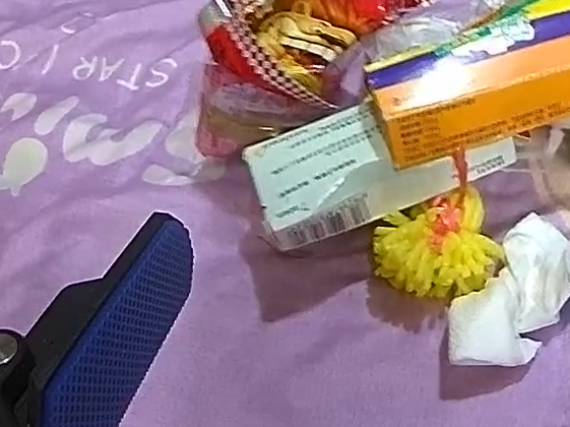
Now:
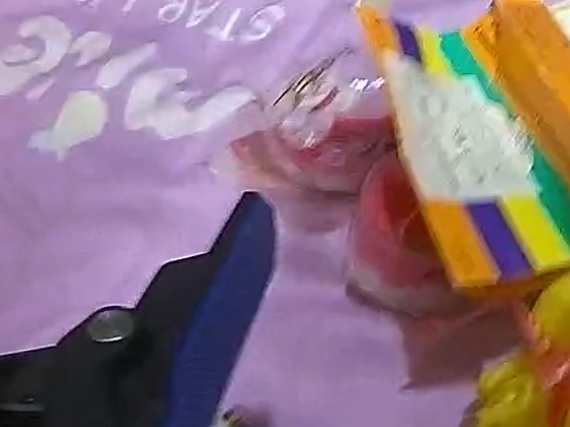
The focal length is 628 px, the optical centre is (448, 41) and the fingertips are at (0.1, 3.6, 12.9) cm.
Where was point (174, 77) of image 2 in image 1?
[97, 120]
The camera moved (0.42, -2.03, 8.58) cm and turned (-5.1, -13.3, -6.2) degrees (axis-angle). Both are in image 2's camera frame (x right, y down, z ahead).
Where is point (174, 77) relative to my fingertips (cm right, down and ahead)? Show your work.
Same point in image 1: (97, 120)
Lens distortion: too large to triangulate
Depth ≈ 28.3 cm
Right of the camera ≈ -13.3 cm
Down from the camera ≈ 1.8 cm
From the fingertips = (right, down, depth) − fingertips = (-13.3, 1.8, 28.3) − (0.1, 3.6, 12.9) = (-13.4, -1.8, 15.4) cm
Is that point where the fingertips would close? no
